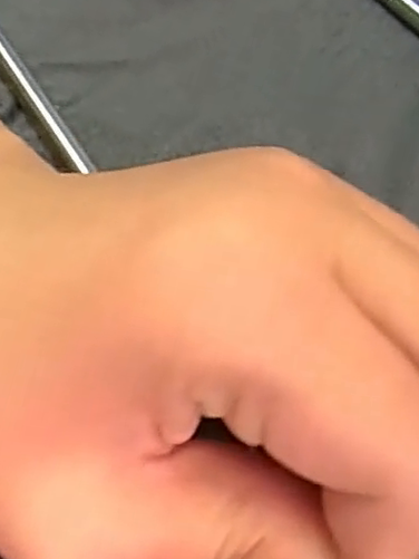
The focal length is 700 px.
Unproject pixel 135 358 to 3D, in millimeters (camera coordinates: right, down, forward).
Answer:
(-9, 10, 97)

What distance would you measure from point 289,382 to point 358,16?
0.15 m

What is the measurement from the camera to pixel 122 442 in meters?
0.11

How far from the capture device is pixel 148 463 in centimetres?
11.7

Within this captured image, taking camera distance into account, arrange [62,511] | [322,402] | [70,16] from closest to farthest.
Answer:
1. [322,402]
2. [62,511]
3. [70,16]

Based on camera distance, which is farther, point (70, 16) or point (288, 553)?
point (70, 16)

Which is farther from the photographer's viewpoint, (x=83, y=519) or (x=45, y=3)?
(x=45, y=3)

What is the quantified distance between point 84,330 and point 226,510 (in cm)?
3.9

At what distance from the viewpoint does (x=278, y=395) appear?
0.09 metres

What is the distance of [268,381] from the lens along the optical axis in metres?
0.09

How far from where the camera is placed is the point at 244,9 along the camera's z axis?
0.700 ft

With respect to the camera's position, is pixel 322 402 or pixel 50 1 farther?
pixel 50 1

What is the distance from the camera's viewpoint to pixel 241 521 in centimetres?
11.9

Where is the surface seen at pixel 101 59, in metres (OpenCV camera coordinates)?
(-0.033, -0.067, 0.210)

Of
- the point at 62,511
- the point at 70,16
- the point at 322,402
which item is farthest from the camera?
the point at 70,16

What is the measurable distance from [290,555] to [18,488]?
4.3 cm

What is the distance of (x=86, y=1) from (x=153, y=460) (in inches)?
6.37

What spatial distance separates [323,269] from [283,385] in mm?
17

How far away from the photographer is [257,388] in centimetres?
9.5

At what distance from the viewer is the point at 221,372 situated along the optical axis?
0.09 meters

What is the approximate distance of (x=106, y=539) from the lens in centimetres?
11.5

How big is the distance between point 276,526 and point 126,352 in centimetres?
4.2

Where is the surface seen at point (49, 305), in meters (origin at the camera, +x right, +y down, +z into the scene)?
(-0.023, 0.003, 0.106)
